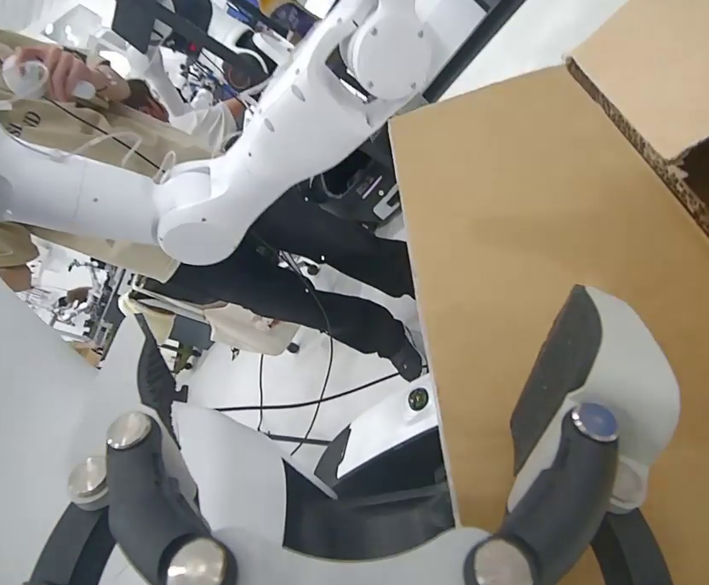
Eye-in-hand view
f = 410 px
Distance of the point at (26,485) from the lens?
About 31.9 cm.
Compute the norm of the vector from the point at (318,359) to the point at (699,7).
About 181.4 cm.
Am I right that the point at (612,127) is closer to the camera than the point at (318,359), or not?
Yes.
